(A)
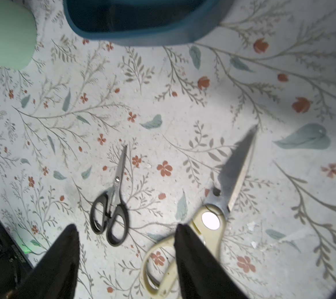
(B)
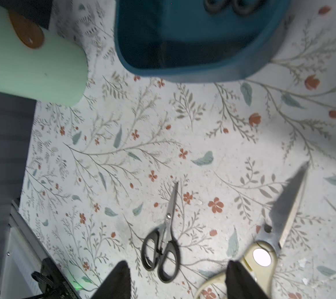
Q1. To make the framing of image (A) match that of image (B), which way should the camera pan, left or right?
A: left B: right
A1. A

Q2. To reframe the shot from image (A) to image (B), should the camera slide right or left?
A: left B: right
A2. A

